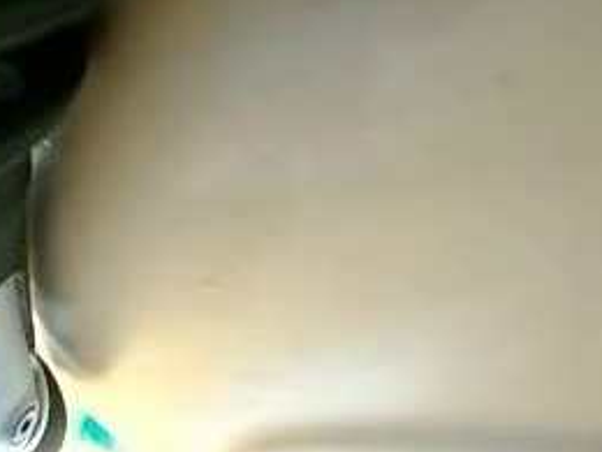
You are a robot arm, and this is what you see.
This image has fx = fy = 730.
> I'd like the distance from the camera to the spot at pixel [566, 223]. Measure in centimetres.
It's about 8.6 centimetres away.
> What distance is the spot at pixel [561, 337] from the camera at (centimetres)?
Roughly 9.1 centimetres from the viewpoint.
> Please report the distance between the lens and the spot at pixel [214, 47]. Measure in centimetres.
It's 8.9 centimetres away.
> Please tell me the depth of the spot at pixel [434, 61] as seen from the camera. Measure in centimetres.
Estimated at 8.4 centimetres.
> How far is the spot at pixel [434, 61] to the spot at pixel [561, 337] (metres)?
Around 0.036 metres.
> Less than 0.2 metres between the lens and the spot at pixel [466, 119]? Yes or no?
Yes.
